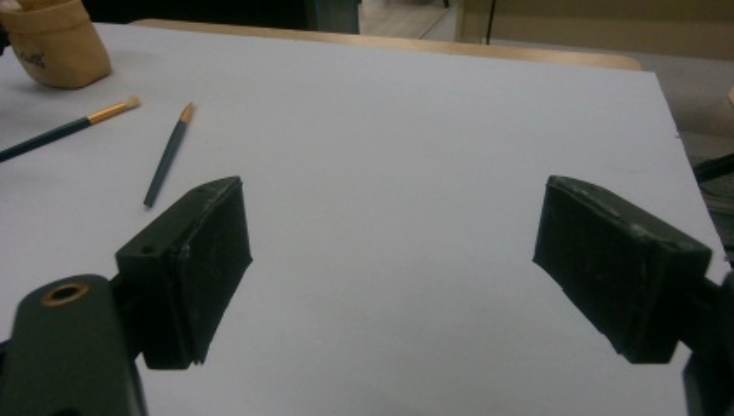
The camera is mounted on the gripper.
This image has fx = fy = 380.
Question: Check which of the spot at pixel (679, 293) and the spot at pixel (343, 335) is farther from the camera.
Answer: The spot at pixel (343, 335)

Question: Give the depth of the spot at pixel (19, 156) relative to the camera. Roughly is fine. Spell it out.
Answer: Thirty centimetres

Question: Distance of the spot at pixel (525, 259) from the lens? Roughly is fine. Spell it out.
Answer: Twenty centimetres

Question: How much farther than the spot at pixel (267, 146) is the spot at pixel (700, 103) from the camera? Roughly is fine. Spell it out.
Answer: One hundred thirty-six centimetres

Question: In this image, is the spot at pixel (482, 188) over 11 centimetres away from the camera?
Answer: Yes

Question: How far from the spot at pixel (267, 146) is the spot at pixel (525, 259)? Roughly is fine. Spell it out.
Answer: Twenty centimetres

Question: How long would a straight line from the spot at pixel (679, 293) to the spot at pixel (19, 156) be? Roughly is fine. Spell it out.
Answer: Forty-two centimetres

